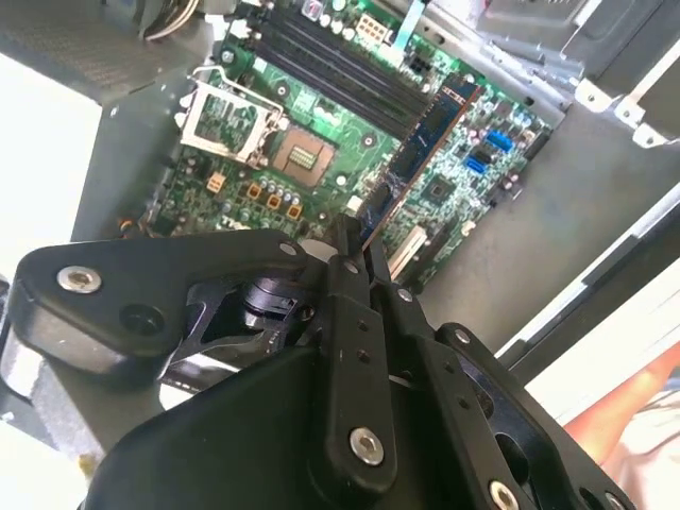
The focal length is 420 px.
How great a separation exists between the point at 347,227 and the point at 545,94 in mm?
254

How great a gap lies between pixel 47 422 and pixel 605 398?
93.2 cm

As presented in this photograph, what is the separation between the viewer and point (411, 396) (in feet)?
0.284

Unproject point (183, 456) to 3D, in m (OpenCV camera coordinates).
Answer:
(-0.021, 0.027, 0.056)

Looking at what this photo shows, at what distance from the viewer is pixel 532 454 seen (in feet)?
0.296

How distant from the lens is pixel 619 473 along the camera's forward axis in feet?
2.612

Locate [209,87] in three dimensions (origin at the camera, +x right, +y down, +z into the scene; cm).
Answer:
(-8.8, -11.4, 28.5)

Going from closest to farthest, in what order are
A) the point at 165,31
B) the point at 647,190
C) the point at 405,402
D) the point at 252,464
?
the point at 252,464 < the point at 405,402 < the point at 647,190 < the point at 165,31

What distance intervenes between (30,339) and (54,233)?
0.578 ft

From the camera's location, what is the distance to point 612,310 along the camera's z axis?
8.43 inches

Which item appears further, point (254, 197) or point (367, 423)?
point (254, 197)

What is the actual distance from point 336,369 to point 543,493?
1.98 inches

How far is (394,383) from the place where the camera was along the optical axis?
9.1 cm

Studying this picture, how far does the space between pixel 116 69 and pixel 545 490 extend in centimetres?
25.1

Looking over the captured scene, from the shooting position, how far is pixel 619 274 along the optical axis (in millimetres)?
205

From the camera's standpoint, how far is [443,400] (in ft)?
0.257

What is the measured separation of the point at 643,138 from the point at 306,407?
0.193 meters

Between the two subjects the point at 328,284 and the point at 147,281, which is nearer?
the point at 147,281

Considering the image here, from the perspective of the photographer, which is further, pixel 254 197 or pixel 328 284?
pixel 254 197

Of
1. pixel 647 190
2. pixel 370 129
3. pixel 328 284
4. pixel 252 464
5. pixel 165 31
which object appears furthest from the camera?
pixel 370 129

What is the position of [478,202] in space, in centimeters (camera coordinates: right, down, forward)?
(11.7, -4.4, 35.2)

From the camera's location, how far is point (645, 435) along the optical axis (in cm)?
79.1

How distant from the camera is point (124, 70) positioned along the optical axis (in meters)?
0.221
